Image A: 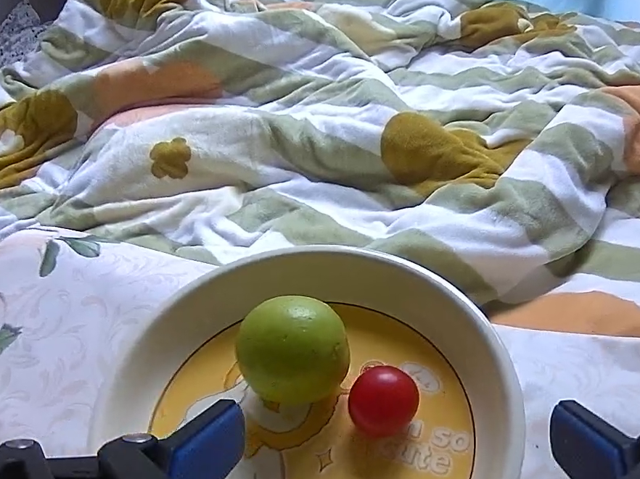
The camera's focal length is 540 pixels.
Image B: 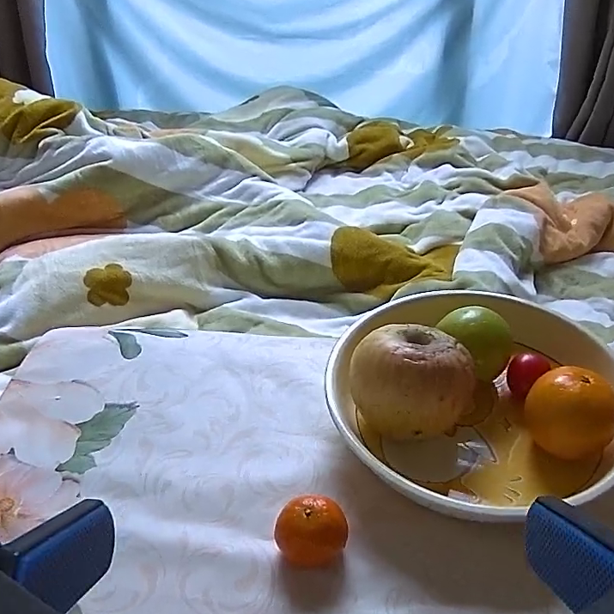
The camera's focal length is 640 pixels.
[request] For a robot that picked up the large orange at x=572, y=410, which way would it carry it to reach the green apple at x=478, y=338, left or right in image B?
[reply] Left
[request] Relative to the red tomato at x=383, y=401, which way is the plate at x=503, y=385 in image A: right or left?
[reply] Right
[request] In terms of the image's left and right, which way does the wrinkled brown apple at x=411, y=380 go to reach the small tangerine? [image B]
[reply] Left
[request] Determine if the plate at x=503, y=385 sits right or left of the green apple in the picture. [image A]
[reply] Right
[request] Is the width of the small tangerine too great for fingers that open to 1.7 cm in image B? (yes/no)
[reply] Yes
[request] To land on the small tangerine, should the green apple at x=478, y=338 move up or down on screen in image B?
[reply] Down
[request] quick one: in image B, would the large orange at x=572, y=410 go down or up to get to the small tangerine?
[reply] Down
